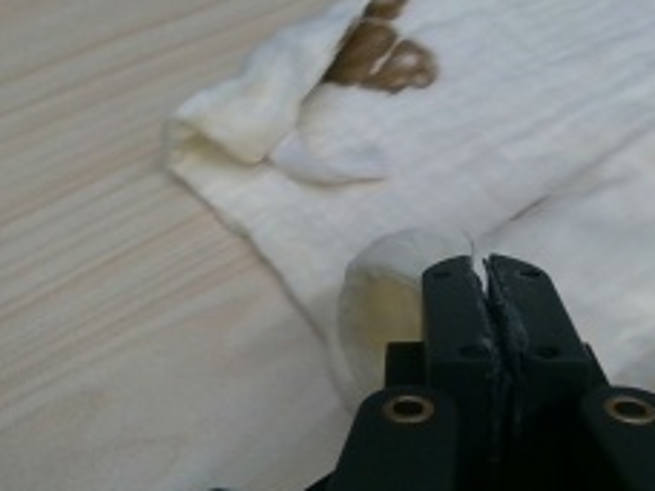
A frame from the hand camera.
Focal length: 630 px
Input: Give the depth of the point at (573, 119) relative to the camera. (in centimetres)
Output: Roughly 19 centimeters
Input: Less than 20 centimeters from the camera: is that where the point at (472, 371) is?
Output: Yes
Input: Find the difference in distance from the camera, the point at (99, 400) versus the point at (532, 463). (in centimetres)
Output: Roughly 8 centimeters
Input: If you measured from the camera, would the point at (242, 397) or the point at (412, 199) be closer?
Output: The point at (242, 397)
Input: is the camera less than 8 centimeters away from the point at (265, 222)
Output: No
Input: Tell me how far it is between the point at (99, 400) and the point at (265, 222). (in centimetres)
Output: Roughly 6 centimeters
